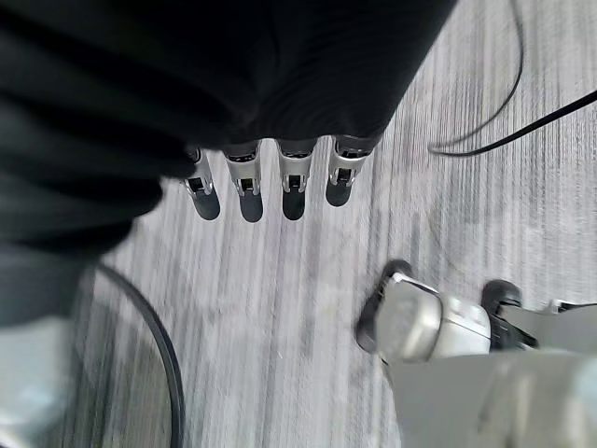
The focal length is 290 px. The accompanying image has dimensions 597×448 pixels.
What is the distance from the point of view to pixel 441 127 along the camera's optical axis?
0.625m

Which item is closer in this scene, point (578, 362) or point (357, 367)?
point (578, 362)

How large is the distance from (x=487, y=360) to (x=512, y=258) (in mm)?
520

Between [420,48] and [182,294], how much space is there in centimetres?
69.2

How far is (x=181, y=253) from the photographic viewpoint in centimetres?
69.7

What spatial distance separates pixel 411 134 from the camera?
632 millimetres

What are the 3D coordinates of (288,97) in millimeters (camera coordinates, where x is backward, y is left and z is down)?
(-70, -1, -33)

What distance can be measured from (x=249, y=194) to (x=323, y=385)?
53.9 centimetres

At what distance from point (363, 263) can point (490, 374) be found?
444 mm

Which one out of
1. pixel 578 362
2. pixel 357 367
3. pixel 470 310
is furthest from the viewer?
pixel 357 367

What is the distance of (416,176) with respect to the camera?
618mm

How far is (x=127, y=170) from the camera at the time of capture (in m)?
0.064

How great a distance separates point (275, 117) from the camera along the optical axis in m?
0.077

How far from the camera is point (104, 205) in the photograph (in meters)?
0.068

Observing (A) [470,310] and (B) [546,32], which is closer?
(A) [470,310]

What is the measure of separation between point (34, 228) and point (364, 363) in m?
0.606

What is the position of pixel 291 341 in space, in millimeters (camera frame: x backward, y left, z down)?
(-606, -15, 212)

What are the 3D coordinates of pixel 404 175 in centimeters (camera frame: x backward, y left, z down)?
(-62.1, -25.2, -13.3)

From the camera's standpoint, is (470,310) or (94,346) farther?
(94,346)

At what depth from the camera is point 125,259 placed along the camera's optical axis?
0.736m

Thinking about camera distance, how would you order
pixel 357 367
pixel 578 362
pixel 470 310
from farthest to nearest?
pixel 357 367
pixel 470 310
pixel 578 362

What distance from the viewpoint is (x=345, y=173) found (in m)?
0.150

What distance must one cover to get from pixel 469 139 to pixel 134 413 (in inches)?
36.76
